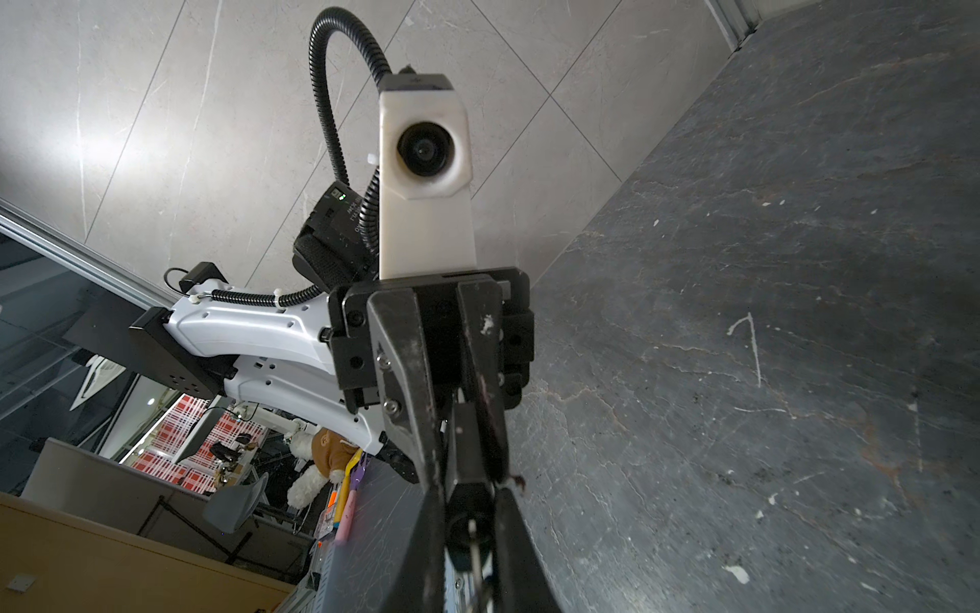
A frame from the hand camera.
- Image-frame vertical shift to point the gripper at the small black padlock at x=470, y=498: up
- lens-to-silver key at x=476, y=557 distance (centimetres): 7
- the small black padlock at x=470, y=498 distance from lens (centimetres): 8
